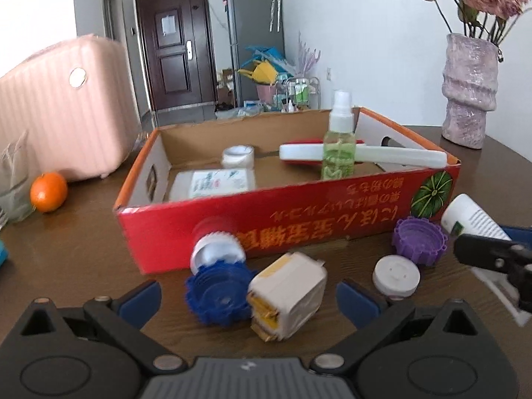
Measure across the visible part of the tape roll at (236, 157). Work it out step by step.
Real span ≈ 4.4 cm
Edge pixels: (222, 157), (253, 157)
Span in the image = 253 - 222 = 31 px
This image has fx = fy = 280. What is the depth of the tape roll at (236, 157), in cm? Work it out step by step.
Depth = focal length * real span / span in the image = 280 * 4.4 / 31 = 39.7 cm
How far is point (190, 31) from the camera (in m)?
3.746
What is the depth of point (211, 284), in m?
0.205
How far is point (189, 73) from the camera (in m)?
4.153
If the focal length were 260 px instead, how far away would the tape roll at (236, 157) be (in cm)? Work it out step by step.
Depth = focal length * real span / span in the image = 260 * 4.4 / 31 = 36.9 cm
